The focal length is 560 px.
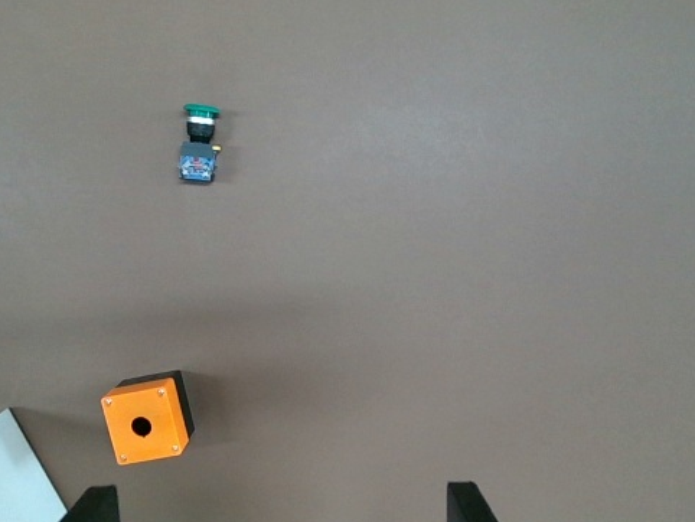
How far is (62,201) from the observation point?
0.608m

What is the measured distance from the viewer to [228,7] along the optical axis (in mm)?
593

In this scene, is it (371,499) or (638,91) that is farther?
(371,499)

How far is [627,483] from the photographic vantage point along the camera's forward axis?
66.3 cm

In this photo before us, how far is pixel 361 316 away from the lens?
0.632m

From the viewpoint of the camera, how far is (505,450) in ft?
2.145

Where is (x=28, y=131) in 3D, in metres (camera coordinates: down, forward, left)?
(-0.142, 0.599, 0.350)

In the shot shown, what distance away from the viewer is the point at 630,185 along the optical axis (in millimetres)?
625

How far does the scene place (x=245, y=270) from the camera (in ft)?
2.043

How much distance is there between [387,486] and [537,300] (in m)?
0.280

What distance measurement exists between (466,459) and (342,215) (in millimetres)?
321

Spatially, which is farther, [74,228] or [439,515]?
[439,515]

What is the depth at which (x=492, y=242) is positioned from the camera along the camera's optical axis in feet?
2.058

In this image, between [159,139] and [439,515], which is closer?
[159,139]

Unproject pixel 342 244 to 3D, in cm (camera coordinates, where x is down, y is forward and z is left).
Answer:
(-1.8, 62.3, 0.6)

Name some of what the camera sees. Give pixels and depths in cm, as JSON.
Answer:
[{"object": "orange cube", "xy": [149, 418], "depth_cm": 57.4}]

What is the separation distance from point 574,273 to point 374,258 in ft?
0.736

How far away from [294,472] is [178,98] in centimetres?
44.6
